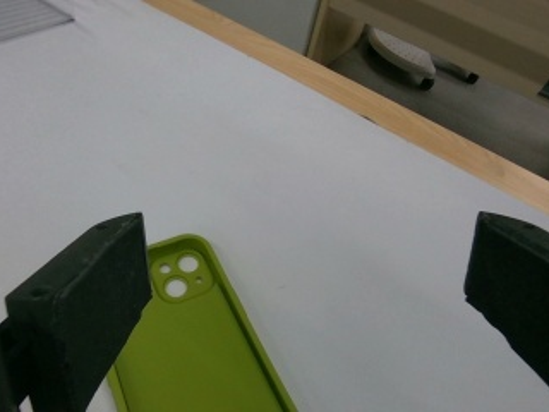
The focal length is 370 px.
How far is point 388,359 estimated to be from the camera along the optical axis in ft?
0.73

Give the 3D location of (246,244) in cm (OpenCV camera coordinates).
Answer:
(-1.9, 2.6, 25.7)

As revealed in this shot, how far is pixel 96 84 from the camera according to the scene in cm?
33.9

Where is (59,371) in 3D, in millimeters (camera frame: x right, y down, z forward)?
(-36, 28, 62)

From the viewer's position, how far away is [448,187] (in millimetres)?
340

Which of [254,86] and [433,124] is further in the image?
[433,124]

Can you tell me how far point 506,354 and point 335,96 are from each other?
318mm

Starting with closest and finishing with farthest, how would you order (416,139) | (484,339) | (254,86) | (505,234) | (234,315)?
(505,234) → (234,315) → (484,339) → (254,86) → (416,139)

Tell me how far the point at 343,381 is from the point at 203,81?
0.987 ft

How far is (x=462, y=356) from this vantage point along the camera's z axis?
23.2 centimetres

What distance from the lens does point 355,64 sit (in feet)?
6.06

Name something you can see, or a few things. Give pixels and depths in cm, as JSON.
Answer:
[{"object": "case", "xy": [196, 342], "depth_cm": 20.2}]

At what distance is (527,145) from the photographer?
165.2cm

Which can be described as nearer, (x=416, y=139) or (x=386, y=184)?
(x=386, y=184)

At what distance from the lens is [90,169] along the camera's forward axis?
0.895ft

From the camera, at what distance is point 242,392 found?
0.627ft

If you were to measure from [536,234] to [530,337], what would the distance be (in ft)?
0.07

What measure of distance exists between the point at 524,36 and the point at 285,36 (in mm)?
841
